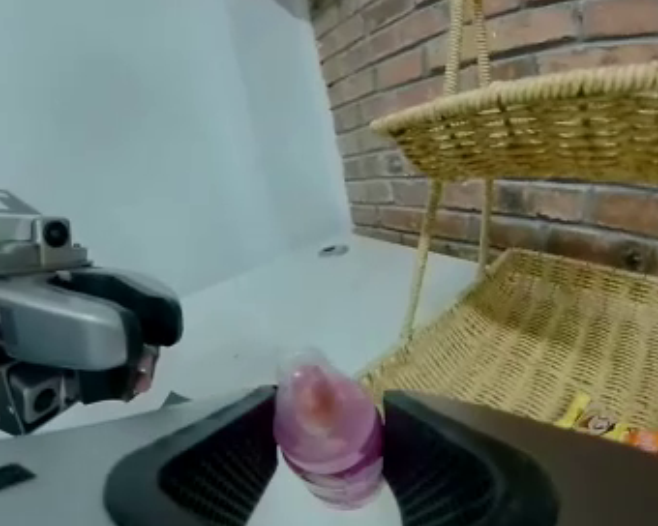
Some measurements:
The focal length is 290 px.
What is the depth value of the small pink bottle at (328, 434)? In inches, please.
3.2 in
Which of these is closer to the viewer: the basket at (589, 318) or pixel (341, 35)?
the basket at (589, 318)
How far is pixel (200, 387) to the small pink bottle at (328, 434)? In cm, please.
28.8 cm
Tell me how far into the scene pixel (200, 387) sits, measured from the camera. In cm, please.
31.0 cm
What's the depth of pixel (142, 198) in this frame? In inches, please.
20.7 in
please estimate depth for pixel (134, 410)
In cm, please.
28.5 cm
